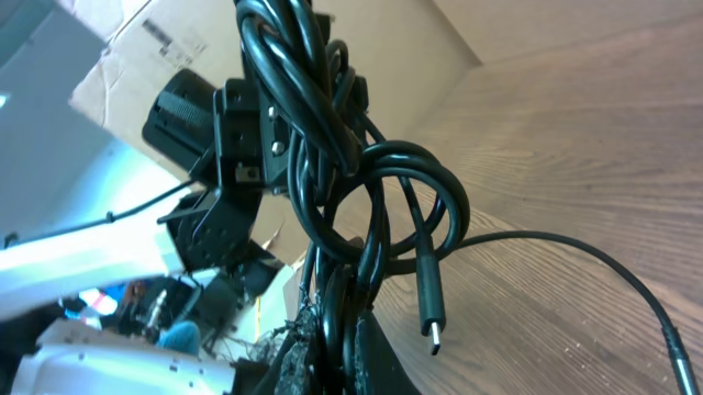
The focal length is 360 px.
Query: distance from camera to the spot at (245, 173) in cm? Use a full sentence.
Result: The range from the camera to the spot at (245, 173) is 22.4cm.
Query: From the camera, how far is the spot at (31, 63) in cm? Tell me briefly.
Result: The spot at (31, 63) is at a depth of 285.3cm.
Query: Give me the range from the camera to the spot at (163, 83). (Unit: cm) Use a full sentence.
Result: The camera's distance to the spot at (163, 83) comes out to 79.7cm.
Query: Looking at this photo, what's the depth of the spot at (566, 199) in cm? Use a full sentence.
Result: The camera sees the spot at (566, 199) at a depth of 44.0cm.
